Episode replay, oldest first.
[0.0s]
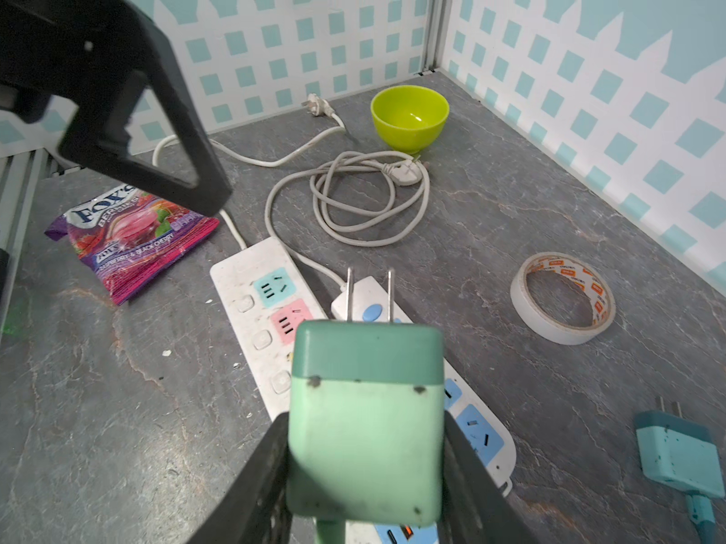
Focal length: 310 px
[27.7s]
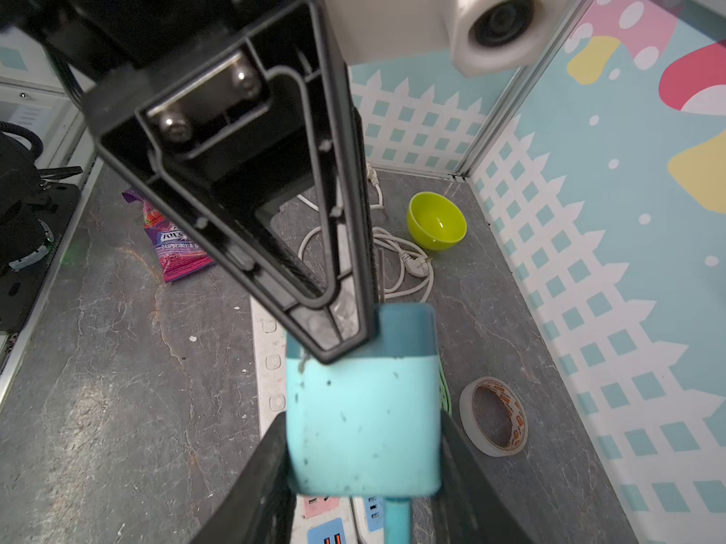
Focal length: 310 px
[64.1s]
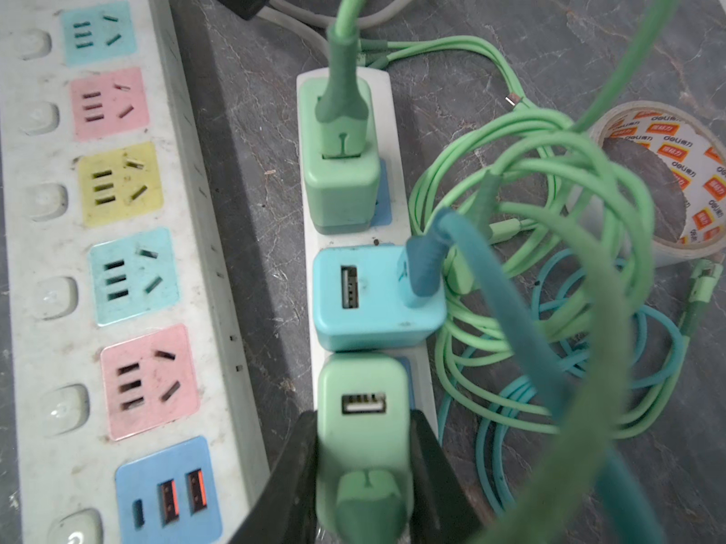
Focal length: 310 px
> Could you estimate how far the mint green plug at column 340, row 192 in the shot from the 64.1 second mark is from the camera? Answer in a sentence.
Measured from the camera, the mint green plug at column 340, row 192 in the shot from the 64.1 second mark is 10.5 cm away.
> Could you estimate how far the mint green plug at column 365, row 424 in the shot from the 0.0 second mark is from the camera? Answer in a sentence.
The range from the camera to the mint green plug at column 365, row 424 in the shot from the 0.0 second mark is 8.5 cm.
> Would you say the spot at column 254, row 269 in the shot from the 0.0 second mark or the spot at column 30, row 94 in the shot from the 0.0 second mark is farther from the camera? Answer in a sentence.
Of the spot at column 254, row 269 in the shot from the 0.0 second mark and the spot at column 30, row 94 in the shot from the 0.0 second mark, the more distant from the viewpoint is the spot at column 254, row 269 in the shot from the 0.0 second mark.
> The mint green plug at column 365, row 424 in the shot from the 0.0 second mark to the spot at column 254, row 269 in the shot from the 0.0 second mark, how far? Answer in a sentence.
The real-world distance between the mint green plug at column 365, row 424 in the shot from the 0.0 second mark and the spot at column 254, row 269 in the shot from the 0.0 second mark is approximately 26.4 cm.
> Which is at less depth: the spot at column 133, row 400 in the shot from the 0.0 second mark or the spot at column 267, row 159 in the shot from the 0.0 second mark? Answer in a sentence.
Of the spot at column 133, row 400 in the shot from the 0.0 second mark and the spot at column 267, row 159 in the shot from the 0.0 second mark, the shallower in depth is the spot at column 133, row 400 in the shot from the 0.0 second mark.
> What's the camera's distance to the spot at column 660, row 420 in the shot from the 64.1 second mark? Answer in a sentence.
The photo places the spot at column 660, row 420 in the shot from the 64.1 second mark at a depth of 16.4 cm.
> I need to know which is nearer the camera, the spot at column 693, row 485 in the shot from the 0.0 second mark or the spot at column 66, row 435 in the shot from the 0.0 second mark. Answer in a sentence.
Between the spot at column 693, row 485 in the shot from the 0.0 second mark and the spot at column 66, row 435 in the shot from the 0.0 second mark, the lens is nearest to the spot at column 693, row 485 in the shot from the 0.0 second mark.
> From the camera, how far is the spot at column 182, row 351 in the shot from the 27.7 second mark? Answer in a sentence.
Looking through the camera, the spot at column 182, row 351 in the shot from the 27.7 second mark is about 35.9 cm away.
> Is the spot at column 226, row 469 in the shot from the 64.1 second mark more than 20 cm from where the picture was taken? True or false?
False
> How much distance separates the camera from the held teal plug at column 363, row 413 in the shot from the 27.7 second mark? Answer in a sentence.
The camera is separated from the held teal plug at column 363, row 413 in the shot from the 27.7 second mark by 8.2 cm.
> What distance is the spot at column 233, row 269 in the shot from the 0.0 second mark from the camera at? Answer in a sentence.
The range from the camera to the spot at column 233, row 269 in the shot from the 0.0 second mark is 32.0 cm.
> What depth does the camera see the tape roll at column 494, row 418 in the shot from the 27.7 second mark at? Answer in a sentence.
The range from the camera to the tape roll at column 494, row 418 in the shot from the 27.7 second mark is 43.6 cm.
